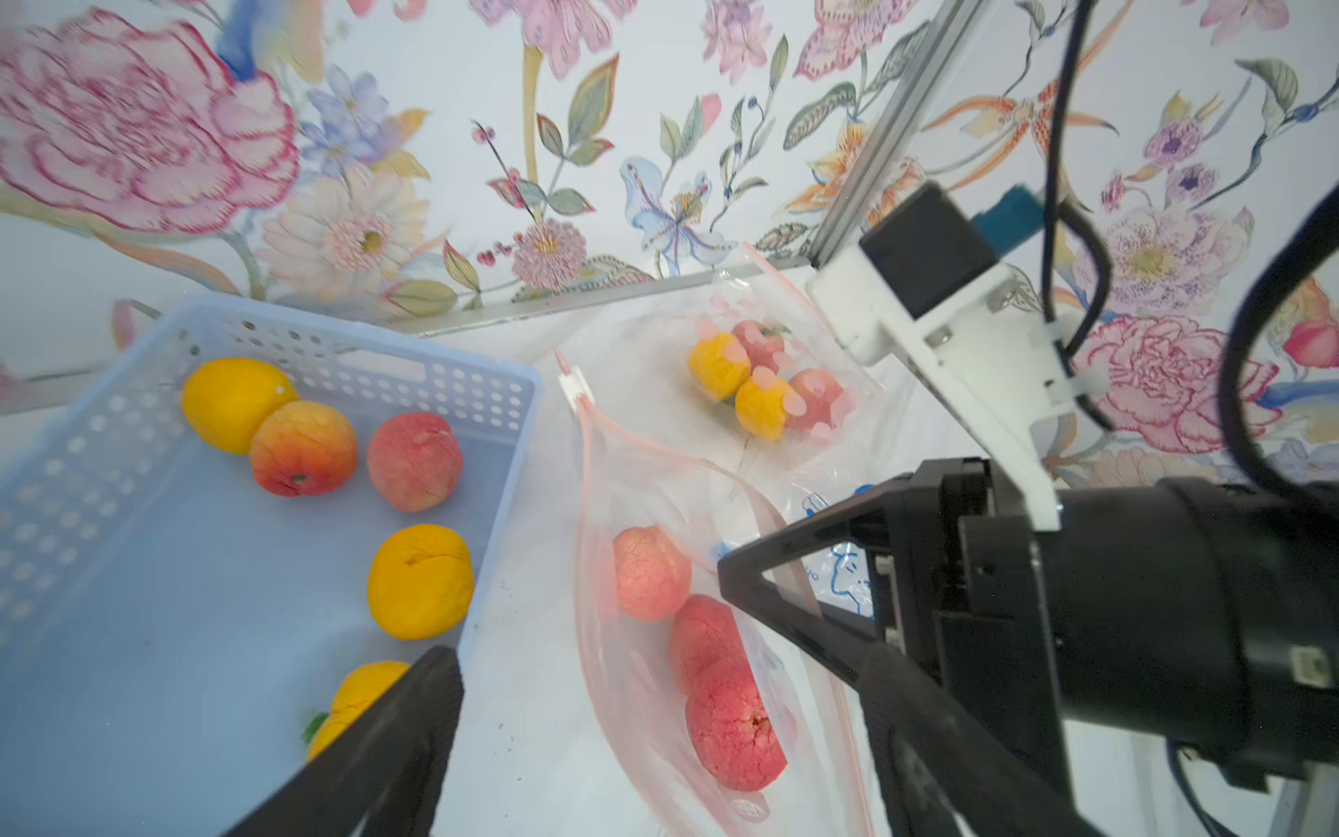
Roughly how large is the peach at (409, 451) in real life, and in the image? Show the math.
Actual span: about 6.7 cm
Edges: (394, 417), (434, 505)
Span in the image = sqrt((434 - 394)^2 + (505 - 417)^2) = 97 px
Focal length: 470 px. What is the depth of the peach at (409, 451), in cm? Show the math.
Distance = focal length * actual span / span in the image = 470 * 6.7 / 97 = 32.5 cm
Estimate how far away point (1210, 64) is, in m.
0.421
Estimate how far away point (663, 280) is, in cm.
63.4
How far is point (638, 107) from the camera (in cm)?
47.8
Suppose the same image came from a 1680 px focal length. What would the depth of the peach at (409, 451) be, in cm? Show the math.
Distance = focal length * actual span / span in the image = 1680 * 6.7 / 97 = 116.0 cm
